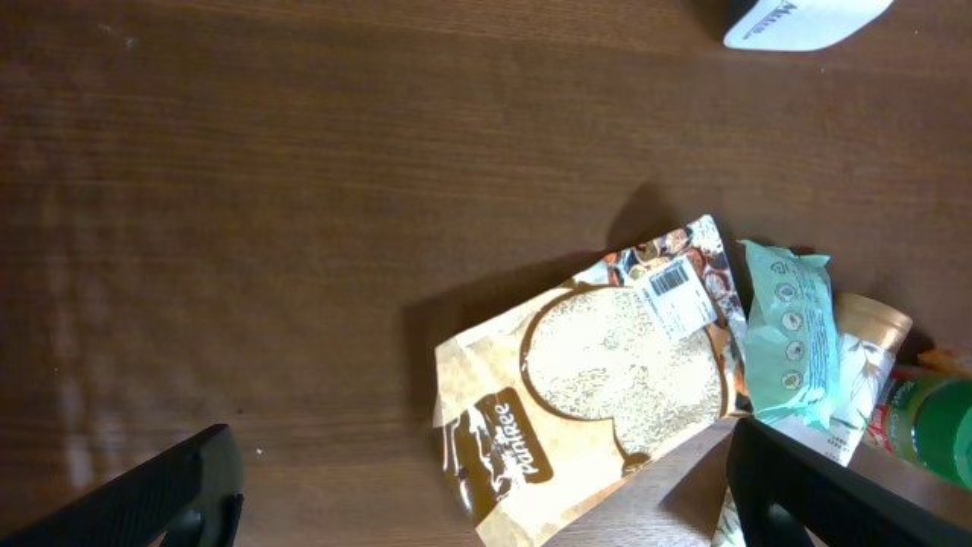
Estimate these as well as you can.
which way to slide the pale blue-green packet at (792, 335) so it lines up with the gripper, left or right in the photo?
Left.
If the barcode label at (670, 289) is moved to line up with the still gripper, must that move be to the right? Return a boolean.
False
